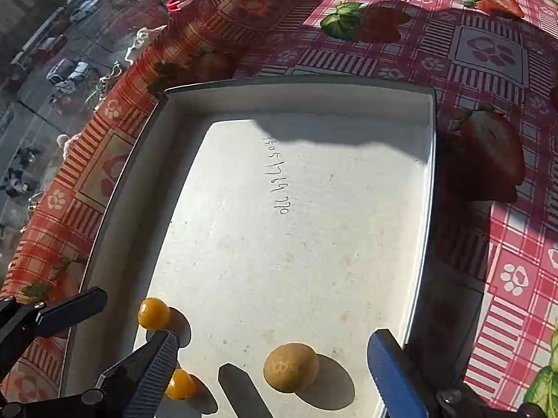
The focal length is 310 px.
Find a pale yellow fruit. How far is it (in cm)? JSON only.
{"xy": [290, 367], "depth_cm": 14.0}
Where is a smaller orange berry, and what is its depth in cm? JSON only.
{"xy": [180, 384], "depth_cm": 16.7}
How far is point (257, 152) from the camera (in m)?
0.211
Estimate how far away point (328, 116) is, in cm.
20.0
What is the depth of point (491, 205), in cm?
15.1
